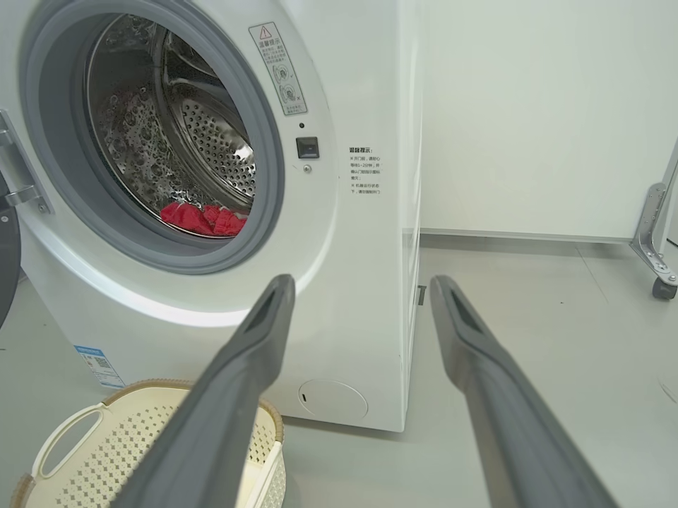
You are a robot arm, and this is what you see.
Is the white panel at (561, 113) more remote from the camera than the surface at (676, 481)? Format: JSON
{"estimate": true}
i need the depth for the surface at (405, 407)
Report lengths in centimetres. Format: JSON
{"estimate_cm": 50.6}
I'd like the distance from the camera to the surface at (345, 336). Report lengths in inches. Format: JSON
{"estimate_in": 17.0}
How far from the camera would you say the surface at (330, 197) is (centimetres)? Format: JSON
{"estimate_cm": 35.4}
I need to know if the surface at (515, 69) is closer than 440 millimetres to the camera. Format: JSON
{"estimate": false}
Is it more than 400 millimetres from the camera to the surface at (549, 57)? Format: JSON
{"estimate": true}
